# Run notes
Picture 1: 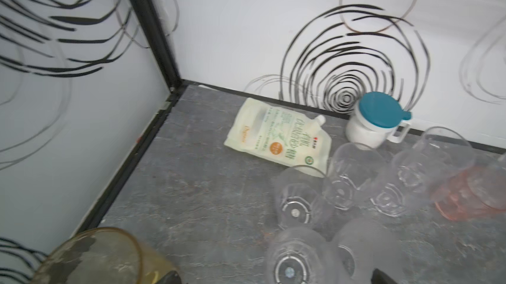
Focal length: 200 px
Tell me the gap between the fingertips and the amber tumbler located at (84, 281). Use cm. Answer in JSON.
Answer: {"estimate_cm": 17.8}
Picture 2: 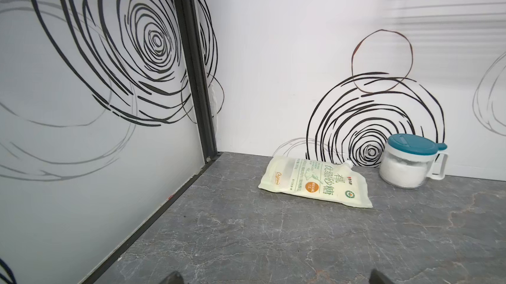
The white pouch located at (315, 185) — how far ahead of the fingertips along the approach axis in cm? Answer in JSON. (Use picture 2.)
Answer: {"estimate_cm": 26.5}
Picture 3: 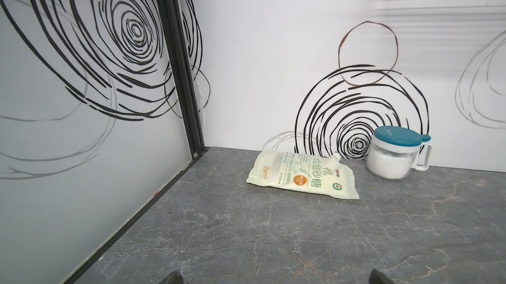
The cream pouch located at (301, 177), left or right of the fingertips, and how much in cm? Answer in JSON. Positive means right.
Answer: {"right_cm": 5.2}
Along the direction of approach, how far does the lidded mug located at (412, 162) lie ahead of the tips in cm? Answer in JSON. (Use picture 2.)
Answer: {"estimate_cm": 27.0}
